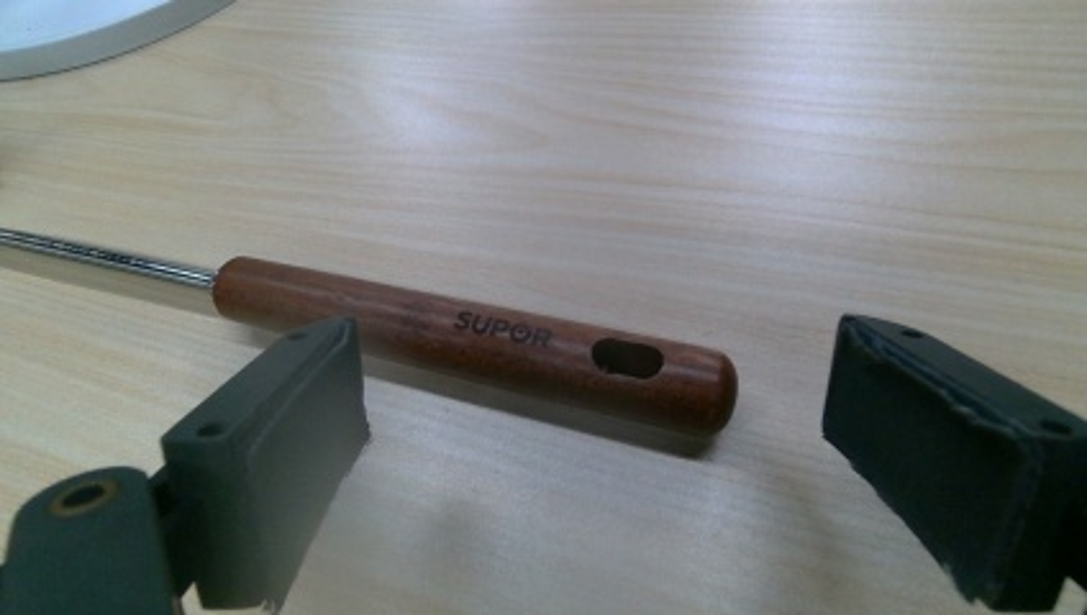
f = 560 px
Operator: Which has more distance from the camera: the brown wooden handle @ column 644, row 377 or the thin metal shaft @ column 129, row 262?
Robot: The thin metal shaft is the farther one.
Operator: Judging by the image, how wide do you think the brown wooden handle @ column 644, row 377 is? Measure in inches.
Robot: I'd put it at 0.6 inches.
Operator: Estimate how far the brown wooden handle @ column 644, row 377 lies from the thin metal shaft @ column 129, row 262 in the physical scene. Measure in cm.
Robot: Straight line: 16.0 centimeters.
